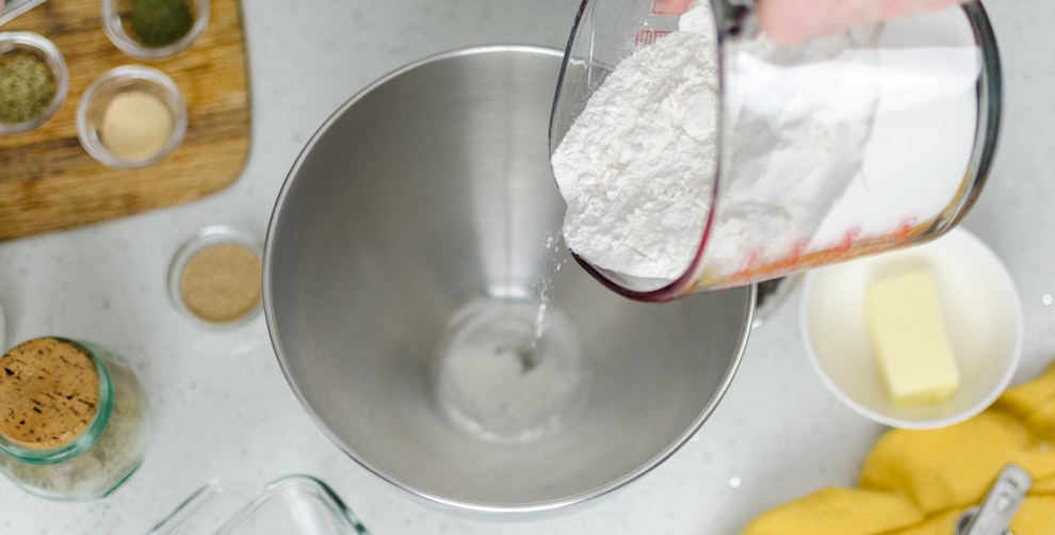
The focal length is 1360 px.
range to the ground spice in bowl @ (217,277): 785 mm
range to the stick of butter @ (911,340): 735 mm
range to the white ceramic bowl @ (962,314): 765 mm
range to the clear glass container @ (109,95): 812 mm
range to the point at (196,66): 813 mm
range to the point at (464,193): 779 mm
